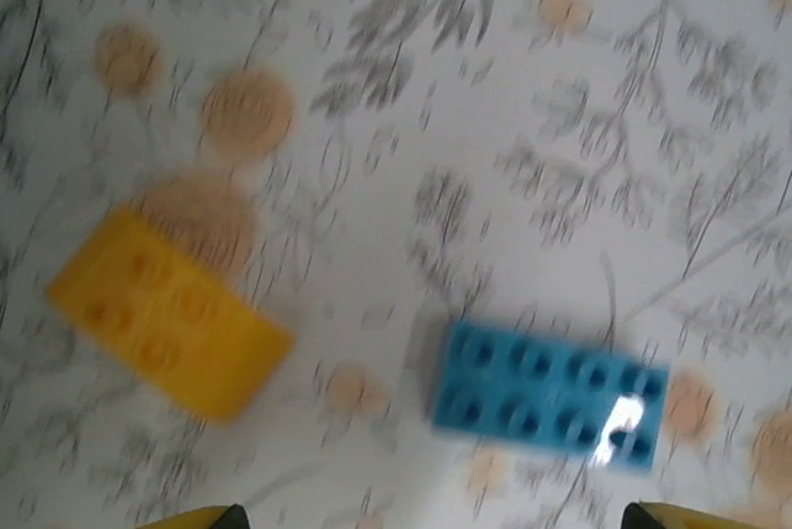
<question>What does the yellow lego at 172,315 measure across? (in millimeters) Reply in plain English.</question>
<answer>Side to side, the width of the yellow lego at 172,315 is about 32 mm.</answer>
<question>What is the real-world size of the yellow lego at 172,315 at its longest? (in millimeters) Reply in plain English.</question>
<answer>Measured along its longest side, the yellow lego at 172,315 is about 59 mm.</answer>
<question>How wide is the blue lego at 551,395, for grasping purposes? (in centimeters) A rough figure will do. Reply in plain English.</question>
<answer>The width across the blue lego at 551,395 works out to 3 cm.</answer>
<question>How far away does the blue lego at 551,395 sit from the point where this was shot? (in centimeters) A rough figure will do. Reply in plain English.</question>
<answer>From the viewpoint of this photo, the blue lego at 551,395 is 15 cm away.</answer>
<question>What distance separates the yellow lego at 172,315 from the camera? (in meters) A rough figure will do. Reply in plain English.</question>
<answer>The estimated depth of the yellow lego at 172,315 from the camera is 0.15 m.</answer>
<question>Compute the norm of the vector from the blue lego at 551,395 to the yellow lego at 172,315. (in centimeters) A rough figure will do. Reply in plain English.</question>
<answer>The blue lego at 551,395 and the yellow lego at 172,315 are 10 cm apart.</answer>
